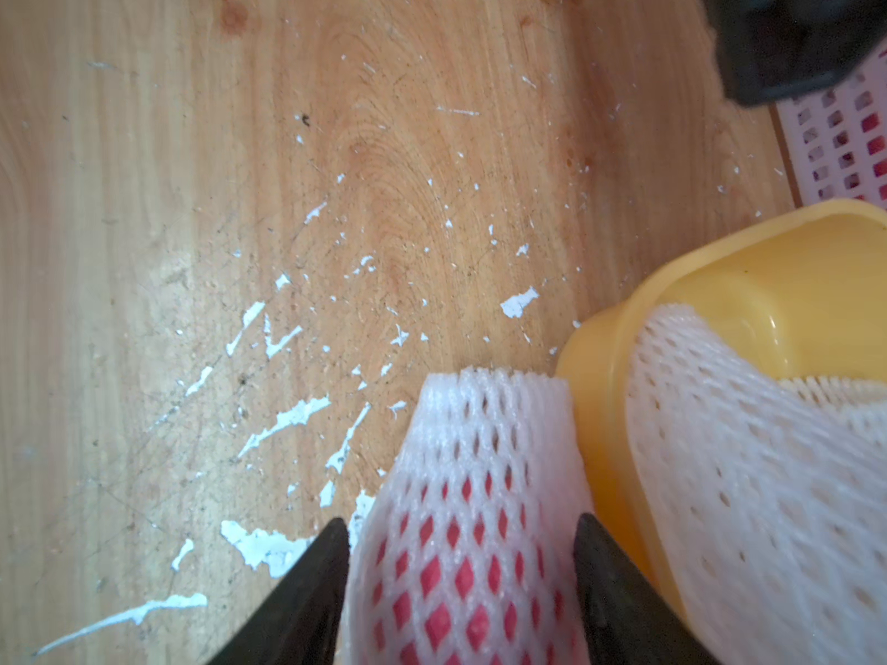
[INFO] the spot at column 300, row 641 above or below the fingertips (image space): Below.
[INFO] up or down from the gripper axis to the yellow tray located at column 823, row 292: Up.
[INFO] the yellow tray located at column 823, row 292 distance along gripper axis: 10.5 cm.
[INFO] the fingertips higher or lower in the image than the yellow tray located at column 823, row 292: Lower.
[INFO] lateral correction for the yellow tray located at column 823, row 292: Right.
